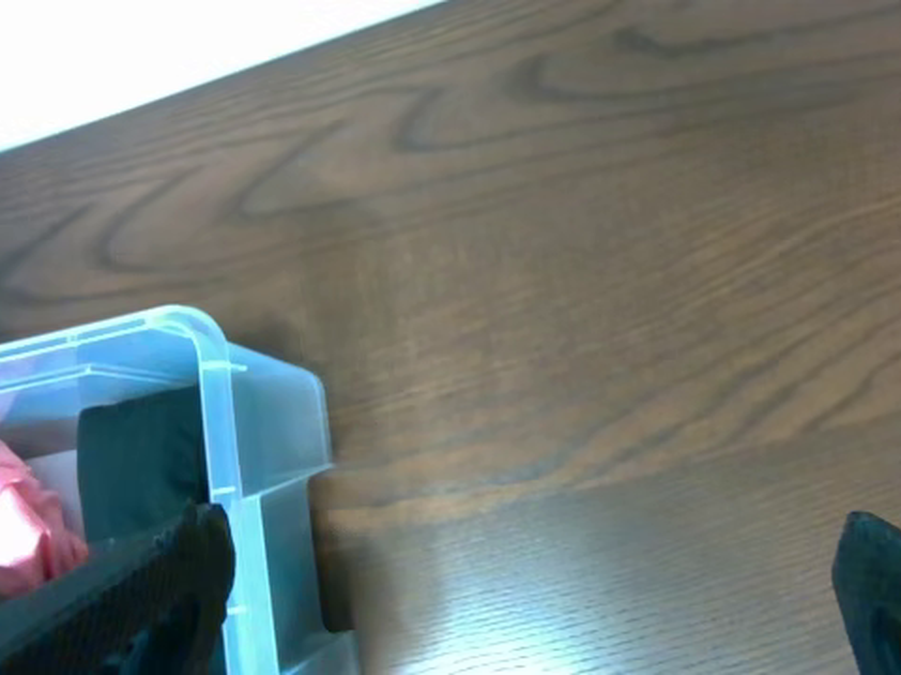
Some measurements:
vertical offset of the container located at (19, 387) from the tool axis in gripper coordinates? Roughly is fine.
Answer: 0.09 metres down
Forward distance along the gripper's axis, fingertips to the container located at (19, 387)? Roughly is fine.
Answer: 0.21 metres
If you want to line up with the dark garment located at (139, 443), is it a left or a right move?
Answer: left
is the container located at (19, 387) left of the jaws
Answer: yes
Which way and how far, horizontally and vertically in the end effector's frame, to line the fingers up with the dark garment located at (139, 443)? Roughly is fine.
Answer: 0.24 metres to the left, 0.14 metres down
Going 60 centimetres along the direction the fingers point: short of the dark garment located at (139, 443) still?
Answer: no
